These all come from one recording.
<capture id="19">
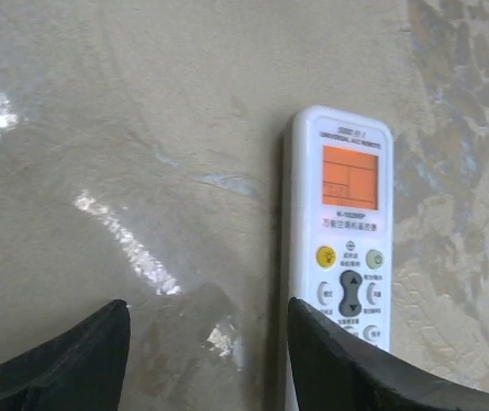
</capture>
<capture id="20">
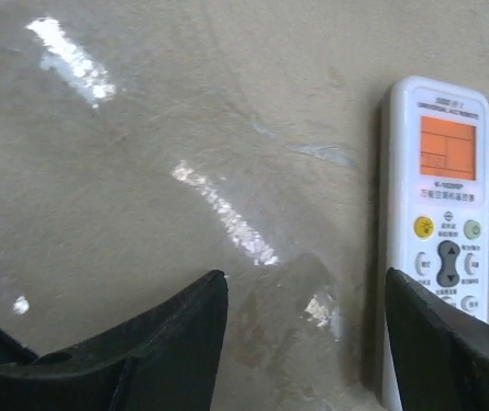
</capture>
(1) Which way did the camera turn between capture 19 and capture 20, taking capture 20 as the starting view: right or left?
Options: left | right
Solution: right
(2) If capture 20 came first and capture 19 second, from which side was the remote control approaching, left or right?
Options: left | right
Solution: right
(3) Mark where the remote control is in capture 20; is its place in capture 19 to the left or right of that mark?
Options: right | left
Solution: left
